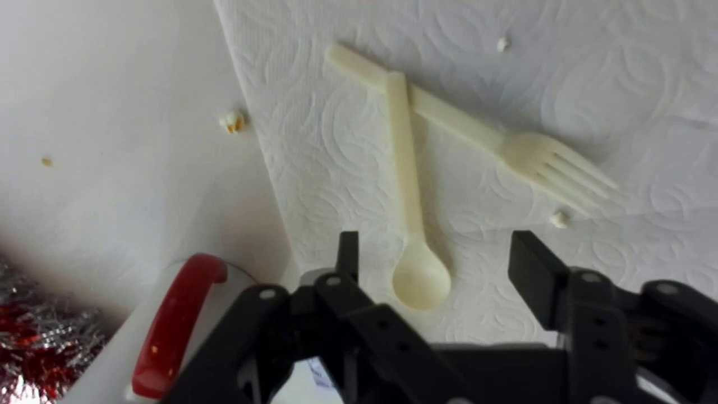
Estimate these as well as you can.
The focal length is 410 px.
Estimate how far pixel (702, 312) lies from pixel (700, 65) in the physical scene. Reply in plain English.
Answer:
distance from pixel (700, 65) to pixel (702, 312) is roughly 13.7 centimeters
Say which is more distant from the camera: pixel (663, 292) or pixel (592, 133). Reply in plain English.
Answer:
Comparing pixel (592, 133) and pixel (663, 292), the more distant object is pixel (592, 133).
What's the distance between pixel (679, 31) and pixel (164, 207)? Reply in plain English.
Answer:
As the crow flies, pixel (679, 31) to pixel (164, 207) is 26.9 centimeters.
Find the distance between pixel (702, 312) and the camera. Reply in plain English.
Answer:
From where the picture was taken, pixel (702, 312) is about 10.5 centimeters away.
